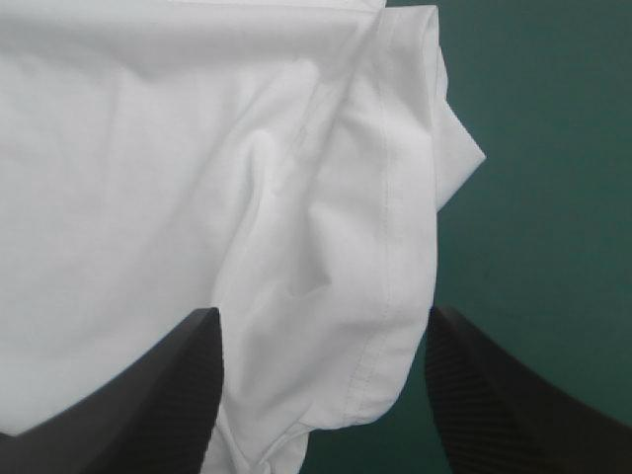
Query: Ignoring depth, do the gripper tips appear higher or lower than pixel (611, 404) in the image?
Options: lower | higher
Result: higher
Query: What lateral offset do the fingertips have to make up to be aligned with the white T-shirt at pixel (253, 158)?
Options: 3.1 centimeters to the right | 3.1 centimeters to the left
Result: 3.1 centimeters to the left
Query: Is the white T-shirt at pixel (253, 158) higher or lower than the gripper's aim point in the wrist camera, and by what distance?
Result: 1.6 centimeters up
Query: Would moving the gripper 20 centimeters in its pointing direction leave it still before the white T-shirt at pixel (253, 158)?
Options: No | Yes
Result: No
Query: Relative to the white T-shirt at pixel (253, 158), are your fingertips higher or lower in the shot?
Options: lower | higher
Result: lower
